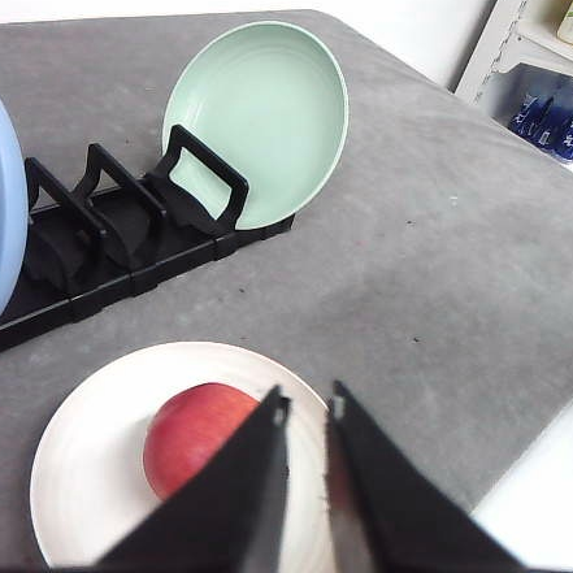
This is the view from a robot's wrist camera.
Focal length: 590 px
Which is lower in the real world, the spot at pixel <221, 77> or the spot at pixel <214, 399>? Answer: the spot at pixel <214, 399>
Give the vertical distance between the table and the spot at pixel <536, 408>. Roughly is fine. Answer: about 0cm
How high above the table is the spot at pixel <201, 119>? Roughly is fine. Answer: about 7cm
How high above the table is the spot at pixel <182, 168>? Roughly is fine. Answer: about 3cm
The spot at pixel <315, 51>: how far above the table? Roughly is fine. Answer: about 16cm
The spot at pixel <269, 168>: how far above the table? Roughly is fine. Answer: about 7cm
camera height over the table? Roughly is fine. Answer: about 37cm
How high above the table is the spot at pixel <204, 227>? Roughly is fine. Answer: about 2cm
